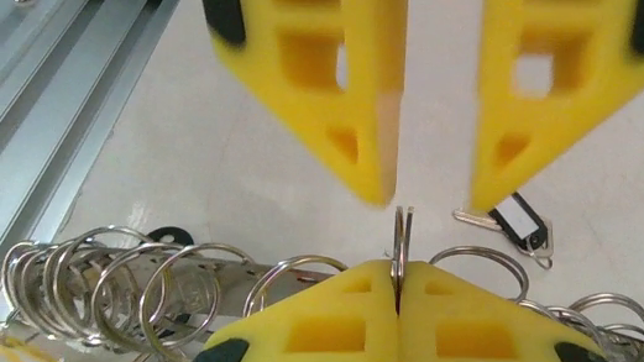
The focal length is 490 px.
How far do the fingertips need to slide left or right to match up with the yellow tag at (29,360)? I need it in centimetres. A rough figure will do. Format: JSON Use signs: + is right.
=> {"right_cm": -13}
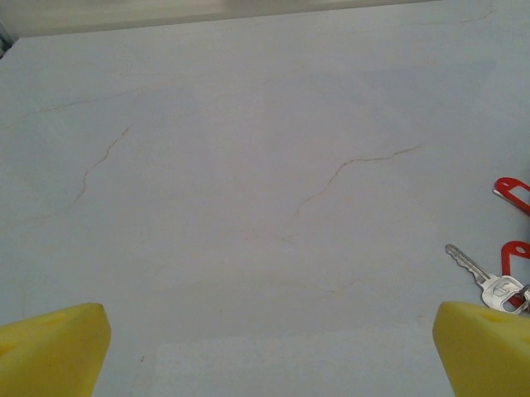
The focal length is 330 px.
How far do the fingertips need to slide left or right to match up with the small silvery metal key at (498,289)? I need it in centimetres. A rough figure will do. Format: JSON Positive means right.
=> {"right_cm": 14}
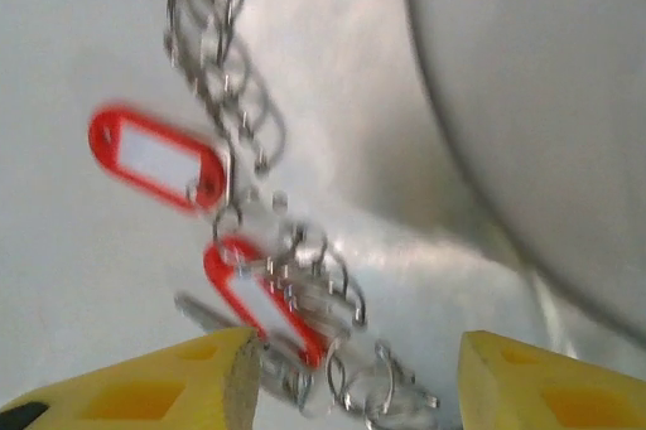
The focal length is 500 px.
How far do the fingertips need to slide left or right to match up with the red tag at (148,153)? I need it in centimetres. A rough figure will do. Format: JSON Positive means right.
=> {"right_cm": -6}
